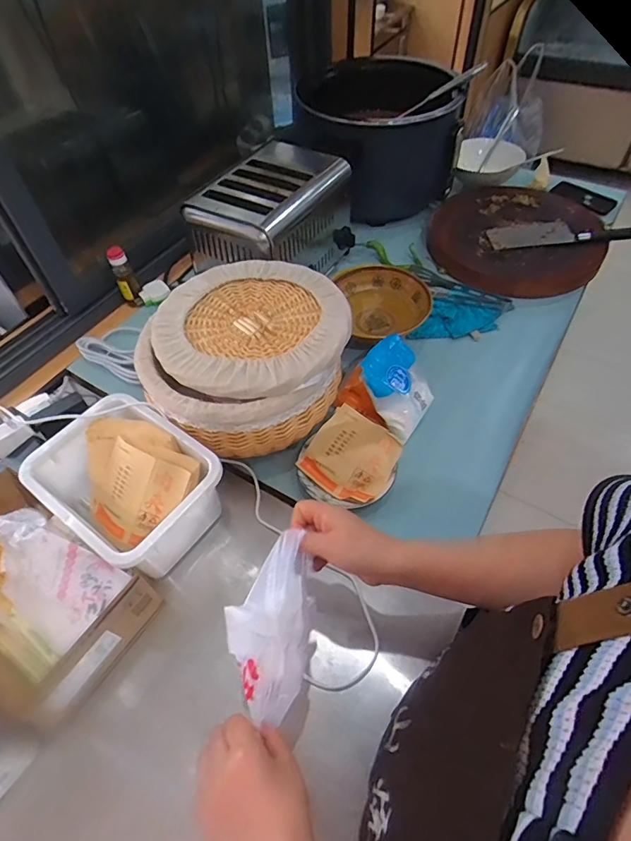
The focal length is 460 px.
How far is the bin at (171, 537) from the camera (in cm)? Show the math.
Edges: (68, 424), (196, 542)
Real span ~ 25.0 cm
Span in pixels = sqrt((196 - 68)**2 + (542 - 424)**2) = 174 px
Distance = focal length * real span / span in pixels = 460 * 25.0 / 174 = 66.1 cm
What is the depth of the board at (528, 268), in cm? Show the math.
Edges: (428, 226), (605, 257)
Real span ~ 42.1 cm
Span in pixels = sqrt((605 - 428)**2 + (257 - 226)**2) = 180 px
Distance = focal length * real span / span in pixels = 460 * 42.1 / 180 = 107.6 cm
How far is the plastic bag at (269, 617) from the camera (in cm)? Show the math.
Edges: (279, 537), (278, 728)
Real span ~ 18.6 cm
Span in pixels = sqrt((279 - 278)**2 + (728 - 537)**2) = 191 px
Distance = focal length * real span / span in pixels = 460 * 18.6 / 191 = 44.8 cm
